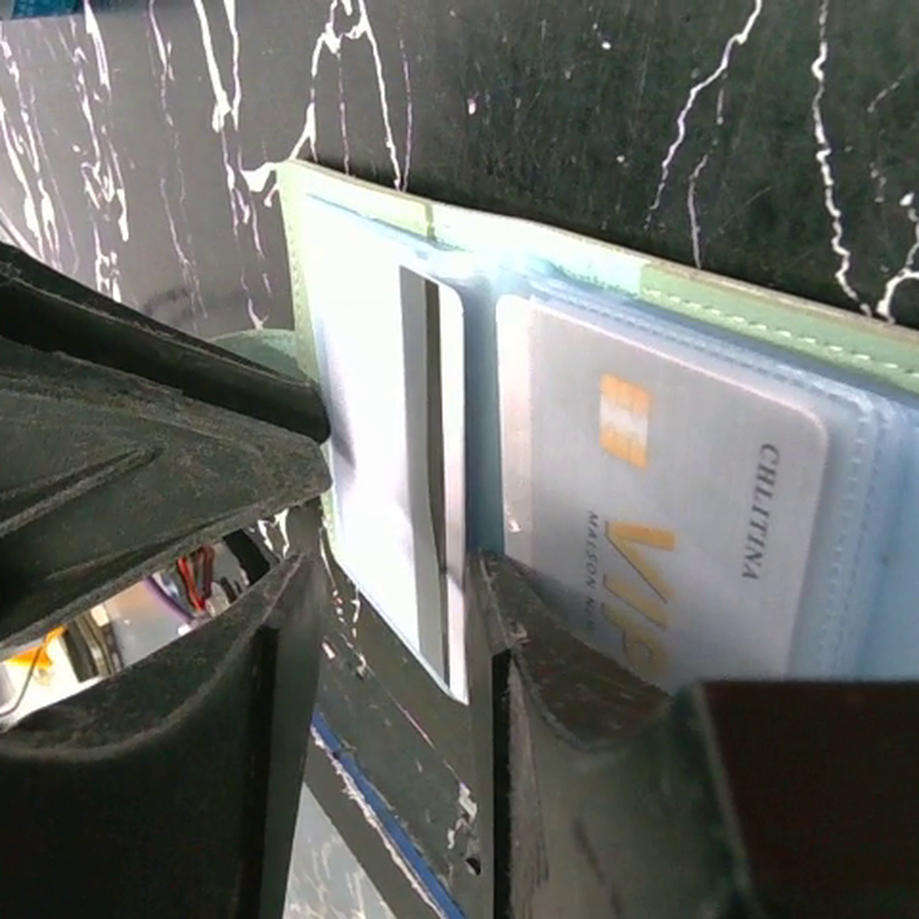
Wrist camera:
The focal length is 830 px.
> Would the striped white card near (424, 460) need a longer hook than the VIP card near (692, 479) to pull it in to the camera?
Yes.
> Someone sharing the camera's viewpoint is told to glance toward the VIP card near (692, 479). With 12 o'clock straight ahead, should they glance nearer 9 o'clock or 3 o'clock?
3 o'clock.
> Suppose the lens is sharp at the distance of the striped white card near (424, 460). Is the VIP card near (692, 479) blurry from being behind the focus or in front of the focus?
In front of the focus.
